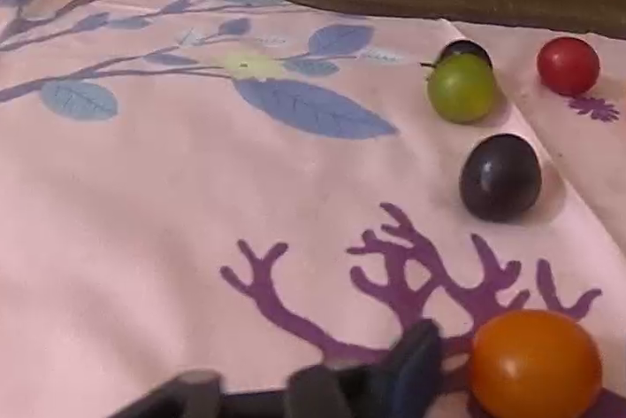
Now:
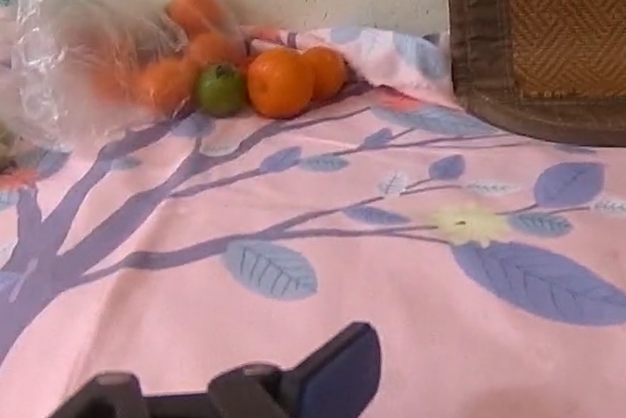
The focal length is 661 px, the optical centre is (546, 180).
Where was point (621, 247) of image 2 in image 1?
[379, 84]
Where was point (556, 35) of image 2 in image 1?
out of view
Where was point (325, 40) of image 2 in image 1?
out of view
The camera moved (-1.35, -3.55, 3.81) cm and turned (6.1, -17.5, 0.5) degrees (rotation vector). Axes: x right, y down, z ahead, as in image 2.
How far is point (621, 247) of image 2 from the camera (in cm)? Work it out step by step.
Match in image 1: (379, 84)
Lens distortion: small
Without the rotation = (379, 84) rotated by (-6.1, 17.5, -0.5) degrees = (585, 158)
Disparity in y = 158 - 247 = -89 px
Pixels from centre = 158 - 180 = -22 px
Depth = (focal length * move down - pixels from centre * move ahead) / disparity = (661 * (-3.55) - (-22) * 3.81) / (-89) = (-2346.55 - (-83.82)) / (-89) = -2262.73 / (-89) = 25.4 cm
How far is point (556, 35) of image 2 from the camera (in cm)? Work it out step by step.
Match in image 1: out of view, so can't triangulate
Depth ≈ 39.4 cm
